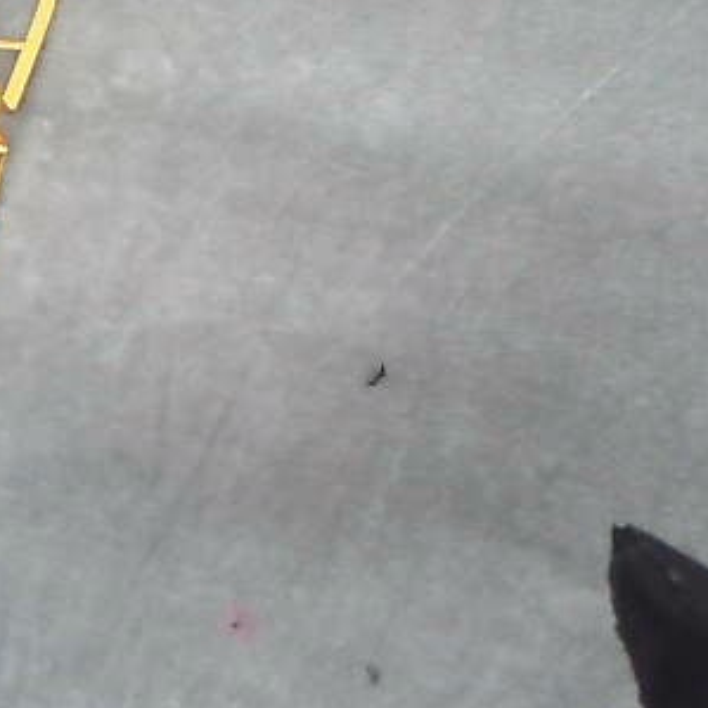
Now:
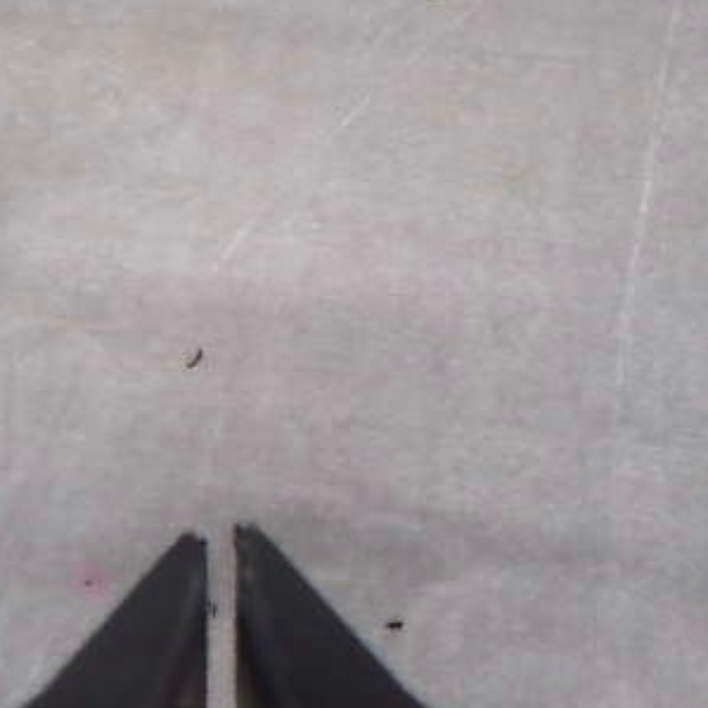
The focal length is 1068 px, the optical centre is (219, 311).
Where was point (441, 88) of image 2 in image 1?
out of view
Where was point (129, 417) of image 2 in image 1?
[295, 438]
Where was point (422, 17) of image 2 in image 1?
out of view
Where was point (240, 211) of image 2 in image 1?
[446, 200]
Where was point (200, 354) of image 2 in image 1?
[382, 370]
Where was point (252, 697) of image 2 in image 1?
on the gripper
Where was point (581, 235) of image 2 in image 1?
out of view
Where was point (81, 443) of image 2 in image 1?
[240, 463]
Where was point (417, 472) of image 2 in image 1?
hidden
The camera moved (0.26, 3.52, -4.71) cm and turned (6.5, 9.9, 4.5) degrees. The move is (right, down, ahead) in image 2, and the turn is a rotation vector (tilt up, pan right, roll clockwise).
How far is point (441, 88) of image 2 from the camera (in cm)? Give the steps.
Match in image 1: out of view, so can't triangulate
Depth by eye ≈ 39.8 cm
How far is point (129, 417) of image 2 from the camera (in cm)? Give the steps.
Match in image 1: (295, 438)
Lens distortion: small
Without the rotation = (295, 438) rotated by (-6.5, -9.9, -4.5) degrees = (124, 564)
Shift in y = 564 - 417 = 147 px
Pixels from centre = 564 - 311 = 253 px
Depth = (focal length · move down - pixels from centre · move ahead) / shift = (1068 · 3.52 - 253 · (-4.71)) / 147 = (3759.36 - (-1191.63)) / 147 = 4950.99 / 147 = 33.7 cm
